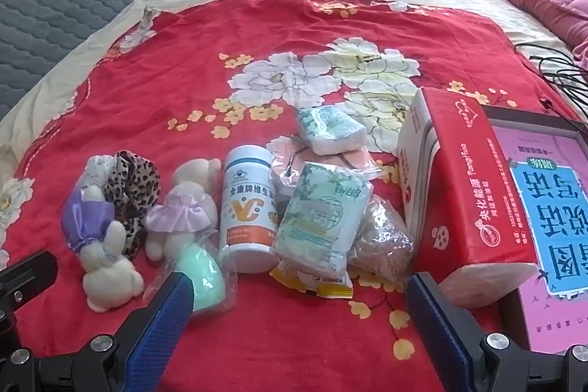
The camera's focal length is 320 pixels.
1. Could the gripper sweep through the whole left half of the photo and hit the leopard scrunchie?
yes
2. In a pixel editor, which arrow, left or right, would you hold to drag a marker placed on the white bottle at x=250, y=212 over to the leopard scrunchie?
left
